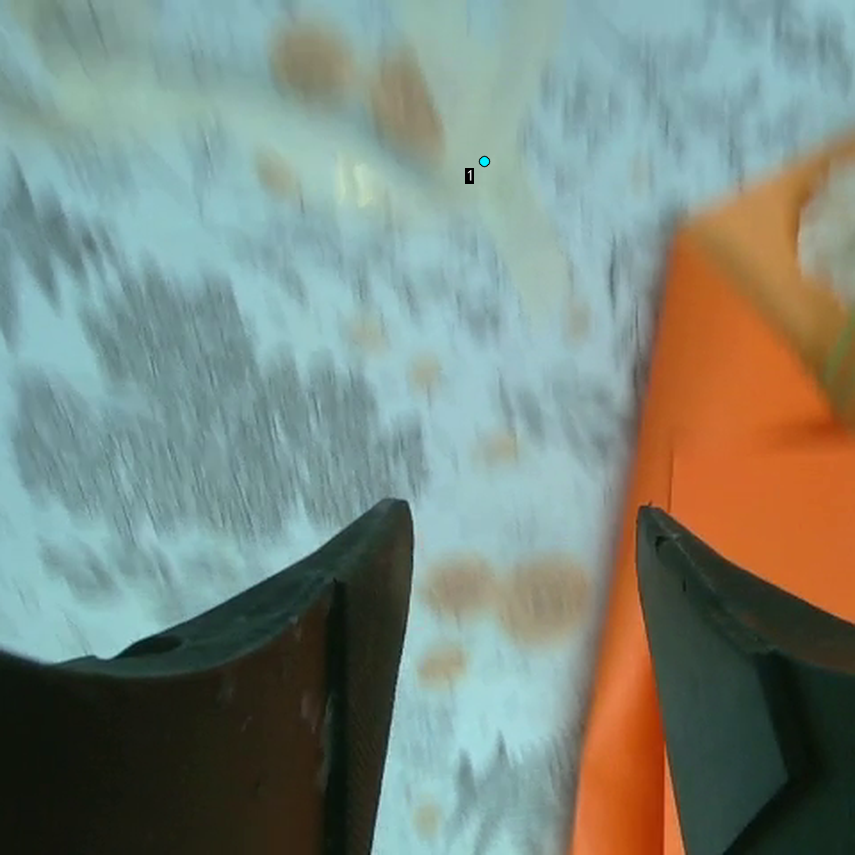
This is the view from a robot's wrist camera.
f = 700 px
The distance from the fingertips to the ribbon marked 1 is 180mm.
